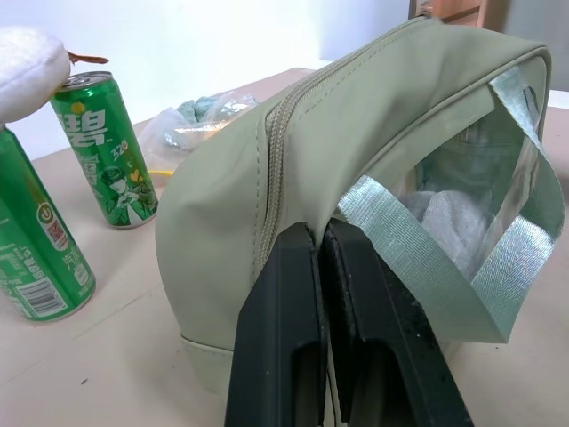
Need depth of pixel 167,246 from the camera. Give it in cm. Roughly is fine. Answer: 13 cm
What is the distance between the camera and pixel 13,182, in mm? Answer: 220 mm
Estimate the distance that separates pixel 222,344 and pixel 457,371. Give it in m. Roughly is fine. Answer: 0.14 m
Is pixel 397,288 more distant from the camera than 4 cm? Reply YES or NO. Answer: YES
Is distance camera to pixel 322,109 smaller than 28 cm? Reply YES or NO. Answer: YES
